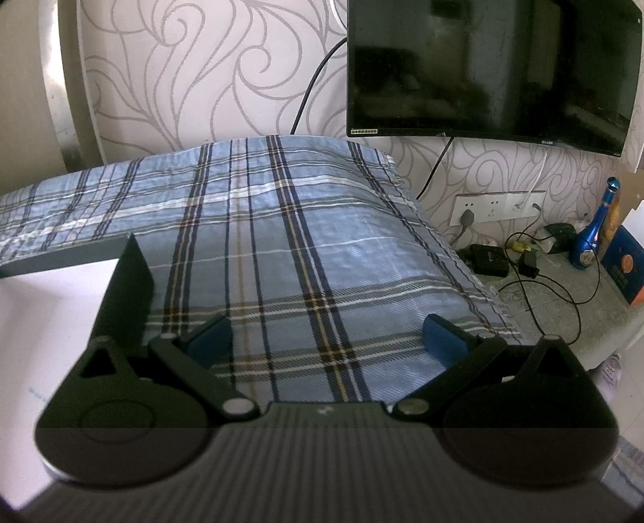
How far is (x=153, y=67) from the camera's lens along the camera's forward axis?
0.370m

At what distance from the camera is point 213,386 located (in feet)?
0.206

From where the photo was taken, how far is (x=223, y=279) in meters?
0.183

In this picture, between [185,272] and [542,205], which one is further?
[542,205]

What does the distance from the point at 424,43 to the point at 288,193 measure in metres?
0.333

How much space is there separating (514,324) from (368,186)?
0.197 meters

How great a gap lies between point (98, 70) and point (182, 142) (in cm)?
22.7

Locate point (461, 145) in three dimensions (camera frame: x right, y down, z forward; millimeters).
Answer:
(288, -217, 567)

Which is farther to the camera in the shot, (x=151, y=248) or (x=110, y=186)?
(x=110, y=186)

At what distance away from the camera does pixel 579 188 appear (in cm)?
72.4

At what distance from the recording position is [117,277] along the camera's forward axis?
11.8 cm

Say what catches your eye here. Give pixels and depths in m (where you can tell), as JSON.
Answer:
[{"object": "blue bottle", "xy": [595, 237]}, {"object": "wall TV", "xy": [491, 68], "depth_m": 0.393}]

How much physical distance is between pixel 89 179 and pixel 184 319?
311 mm

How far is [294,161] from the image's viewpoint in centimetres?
31.0

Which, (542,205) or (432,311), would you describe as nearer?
(432,311)

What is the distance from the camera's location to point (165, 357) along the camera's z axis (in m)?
0.072

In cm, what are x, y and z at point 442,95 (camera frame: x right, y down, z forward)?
(18.9, -24.8, 42.0)

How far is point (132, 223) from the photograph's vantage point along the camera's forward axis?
24.0 cm
